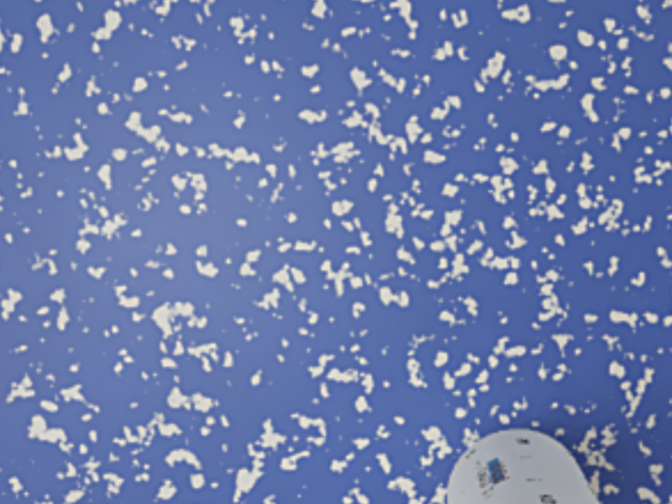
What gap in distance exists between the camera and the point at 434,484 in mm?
460

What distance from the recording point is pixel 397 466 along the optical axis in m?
0.460

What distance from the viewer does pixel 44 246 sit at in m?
0.459

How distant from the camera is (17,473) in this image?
0.471m

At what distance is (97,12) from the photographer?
1.463 feet

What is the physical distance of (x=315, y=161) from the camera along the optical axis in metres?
0.447
